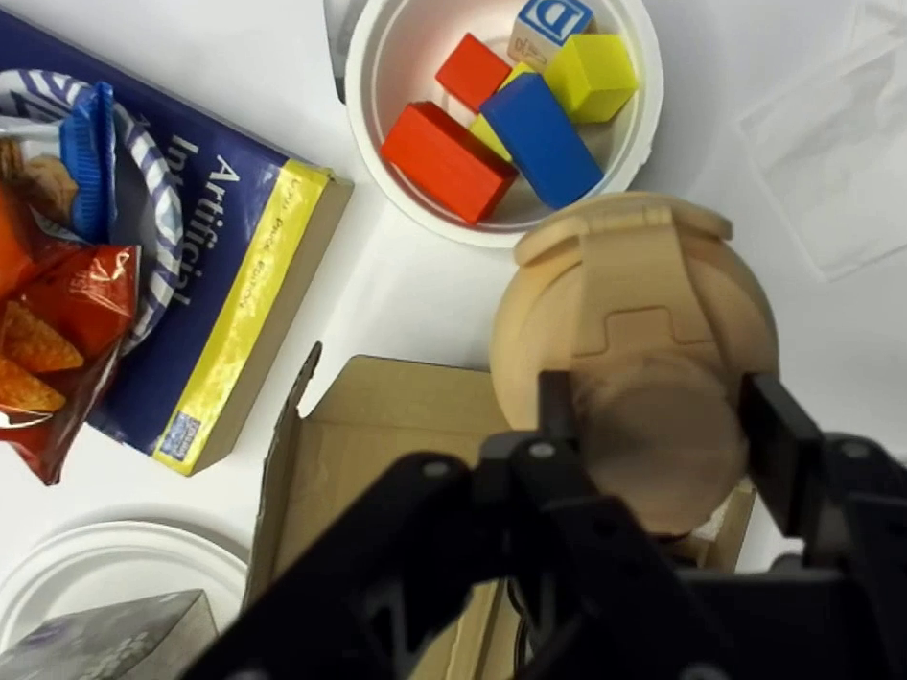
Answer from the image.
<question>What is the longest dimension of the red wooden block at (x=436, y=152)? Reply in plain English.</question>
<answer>The longest measurement of the red wooden block at (x=436, y=152) is around 0.061 m.</answer>
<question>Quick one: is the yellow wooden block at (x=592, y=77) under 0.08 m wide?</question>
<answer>Yes.</answer>
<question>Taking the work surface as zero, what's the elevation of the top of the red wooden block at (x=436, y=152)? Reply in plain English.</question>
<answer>The top of the red wooden block at (x=436, y=152) is 0.067 m above the work surface.</answer>
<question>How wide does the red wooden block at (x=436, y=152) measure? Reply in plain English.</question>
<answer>To fit around the red wooden block at (x=436, y=152), the fingers should spread 0.036 m.</answer>
